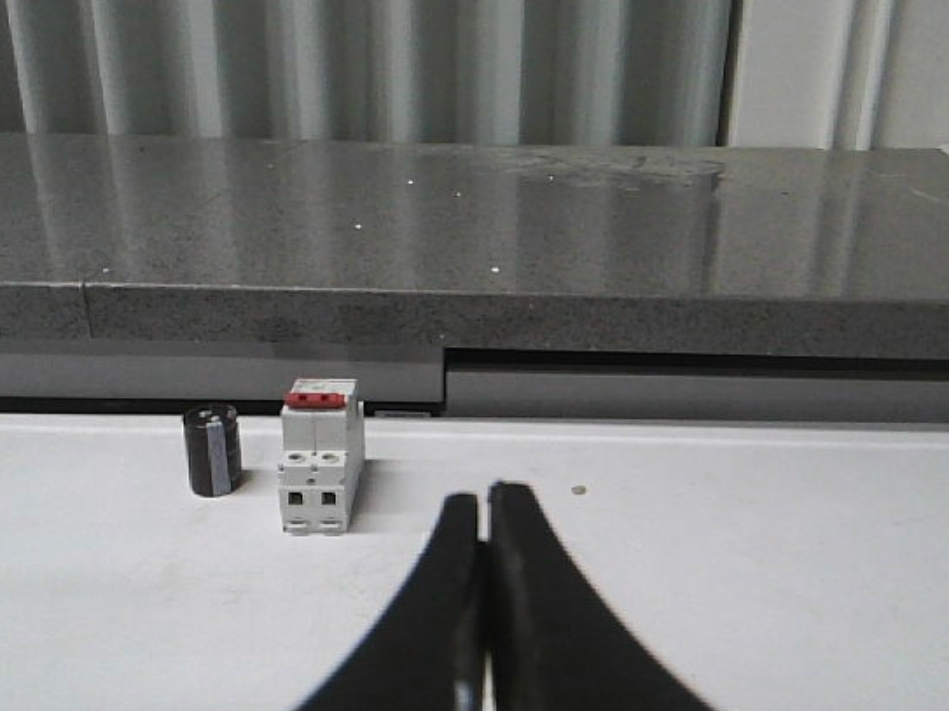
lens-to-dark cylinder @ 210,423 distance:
475 millimeters
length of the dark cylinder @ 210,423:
51 millimeters
